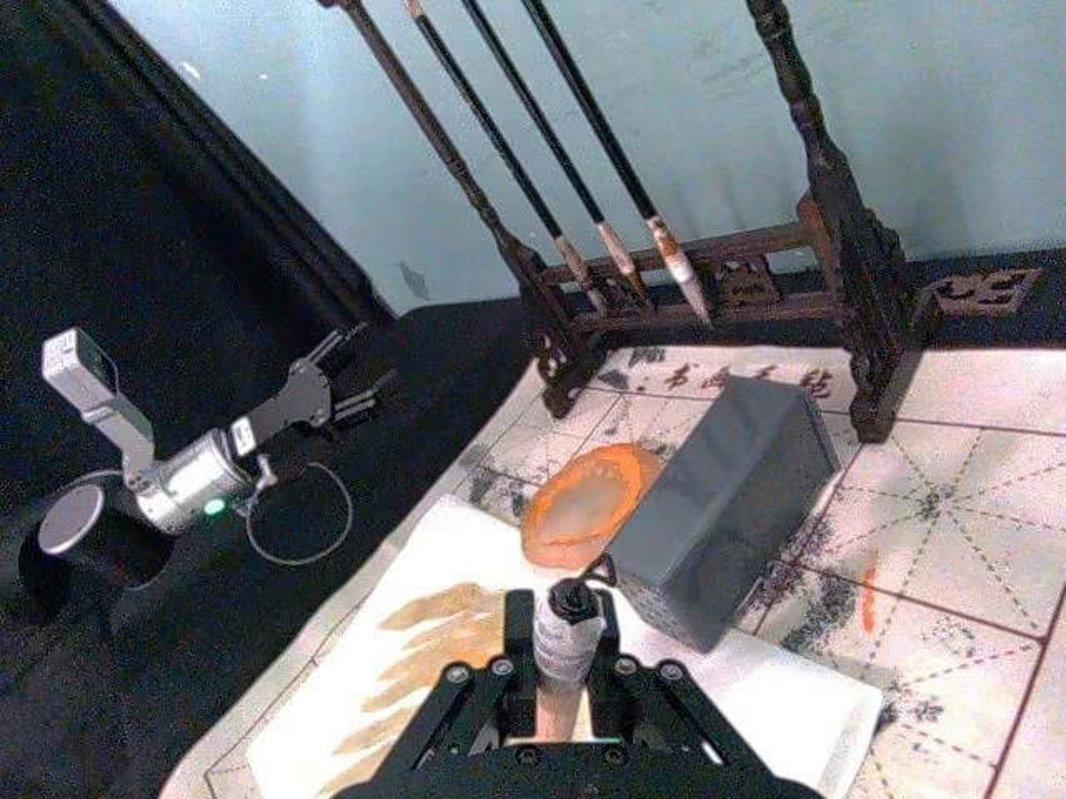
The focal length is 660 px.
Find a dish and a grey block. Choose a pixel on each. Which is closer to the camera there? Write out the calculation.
Dish: at (583, 496), depth ≈ 42.4 cm
Grey block: at (733, 501), depth ≈ 29.2 cm
Compare the depths: 29.2 < 42.4
Closer to the camera: grey block
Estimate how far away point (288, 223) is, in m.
1.038
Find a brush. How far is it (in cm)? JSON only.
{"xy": [570, 625], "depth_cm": 13.2}
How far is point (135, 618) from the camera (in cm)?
76.5
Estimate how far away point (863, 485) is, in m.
0.326
